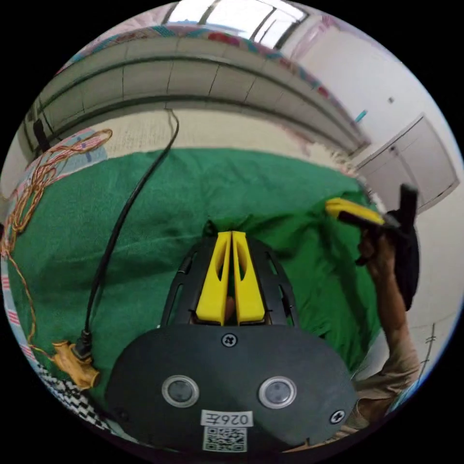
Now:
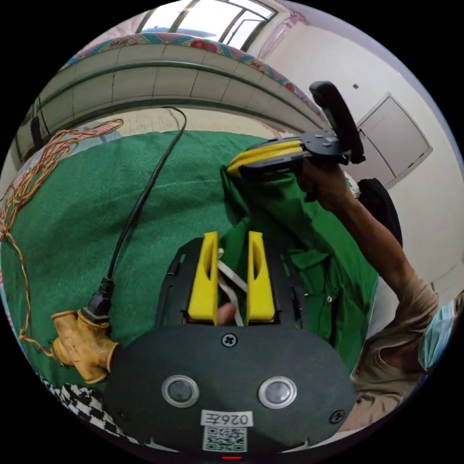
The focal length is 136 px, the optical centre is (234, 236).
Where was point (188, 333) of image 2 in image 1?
on the gripper
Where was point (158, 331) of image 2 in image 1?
on the gripper
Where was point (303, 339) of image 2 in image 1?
on the gripper
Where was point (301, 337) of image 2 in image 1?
on the gripper
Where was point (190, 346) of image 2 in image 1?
on the gripper
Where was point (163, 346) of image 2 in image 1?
on the gripper
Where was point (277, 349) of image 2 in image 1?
on the gripper
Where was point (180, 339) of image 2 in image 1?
on the gripper
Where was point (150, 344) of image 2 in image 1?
on the gripper
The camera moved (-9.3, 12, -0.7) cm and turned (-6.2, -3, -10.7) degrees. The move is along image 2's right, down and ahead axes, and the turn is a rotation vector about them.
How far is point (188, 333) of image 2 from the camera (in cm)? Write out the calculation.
Same point in image 1: it moves with the camera, so can't triangulate
Depth ≈ 4.7 cm
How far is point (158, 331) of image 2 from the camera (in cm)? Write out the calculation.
Same point in image 1: it moves with the camera, so can't triangulate
Depth ≈ 4.6 cm
